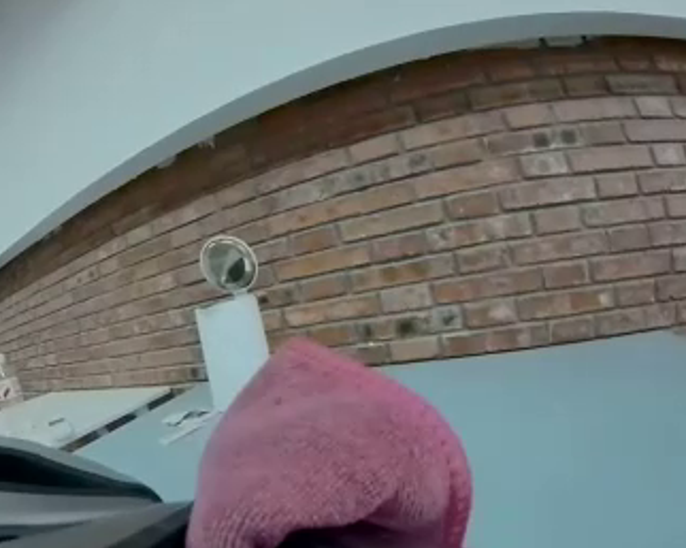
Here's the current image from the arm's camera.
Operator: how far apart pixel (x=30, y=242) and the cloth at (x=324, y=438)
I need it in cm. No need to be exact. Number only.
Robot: 148
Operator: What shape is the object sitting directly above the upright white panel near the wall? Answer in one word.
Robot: Round
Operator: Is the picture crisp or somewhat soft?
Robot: The picture is somewhat soft, with fine details looking blurred.
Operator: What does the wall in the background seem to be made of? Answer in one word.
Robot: Brick
